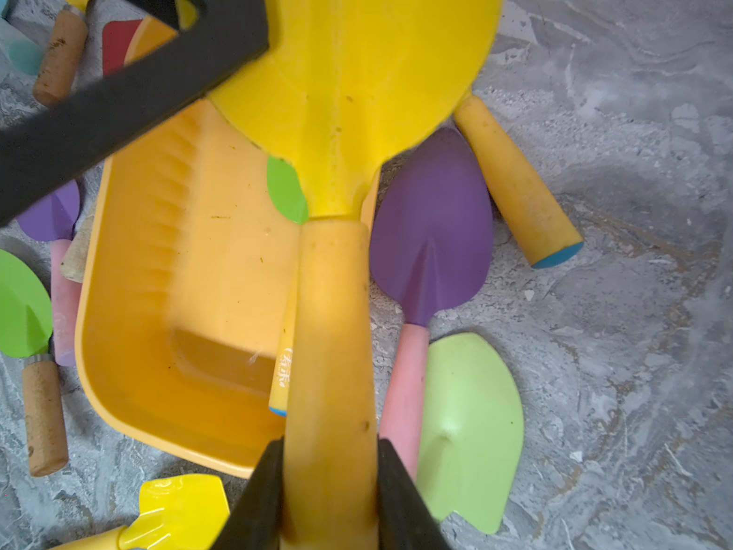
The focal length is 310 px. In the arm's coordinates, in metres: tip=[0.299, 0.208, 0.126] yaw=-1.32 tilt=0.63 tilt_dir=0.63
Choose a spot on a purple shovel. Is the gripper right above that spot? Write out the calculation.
Purple shovel: at (432, 229)
Going straight down, the gripper lands at: (333, 456)
Error right in the picture ~ 0.035 m
Error up in the picture ~ 0.091 m
Picture right, in the arm's axes = (cos(yaw), sin(yaw)) = (cos(-1.32), sin(-1.32)) = (0.248, -0.969)
Picture up, in the arm's axes = (-sin(yaw), cos(yaw)) = (0.969, 0.248)
Move = error right * picture right + error up * picture up = 0.035 * (0.248, -0.969) + 0.091 * (0.969, 0.248) = (0.097, -0.011) m
Goal = tip + move = (0.299, 0.208) + (0.097, -0.011) = (0.396, 0.197) m
Length of the move = sqrt(0.097**2 + (-0.011)**2) = 0.098 m
Lined up (within 0.02 m)? 0.098 >= 0.02, so no
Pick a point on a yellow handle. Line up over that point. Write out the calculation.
Yellow handle: at (329, 523)
Going straight down, the gripper lands at: (333, 456)
Error right in the picture ~ 0.006 m
Error up in the picture ~ -0.001 m
Picture right, in the arm's axes = (cos(yaw), sin(yaw)) = (cos(-1.32), sin(-1.32)) = (0.248, -0.969)
Picture up, in the arm's axes = (-sin(yaw), cos(yaw)) = (0.969, 0.248)
Move = error right * picture right + error up * picture up = 0.006 * (0.248, -0.969) + (-0.001) * (0.969, 0.248) = (0.001, -0.006) m
Goal = tip + move = (0.299, 0.208) + (0.001, -0.006) = (0.300, 0.202) m
Length of the move = sqrt(0.001**2 + (-0.006)**2) = 0.006 m
Lined up to begin with (within 0.02 m)? 0.006 < 0.02, so yes
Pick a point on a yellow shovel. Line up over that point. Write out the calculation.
Yellow shovel: at (366, 71)
Going straight down, the gripper lands at: (333, 456)
Error right in the picture ~ 0.012 m
Error up in the picture ~ 0.101 m
Picture right, in the arm's axes = (cos(yaw), sin(yaw)) = (cos(-1.32), sin(-1.32)) = (0.248, -0.969)
Picture up, in the arm's axes = (-sin(yaw), cos(yaw)) = (0.969, 0.248)
Move = error right * picture right + error up * picture up = 0.012 * (0.248, -0.969) + 0.101 * (0.969, 0.248) = (0.101, 0.013) m
Goal = tip + move = (0.299, 0.208) + (0.101, 0.013) = (0.400, 0.221) m
Length of the move = sqrt(0.101**2 + 0.013**2) = 0.102 m
Lined up to begin with (within 0.02 m)? 0.102 >= 0.02, so no
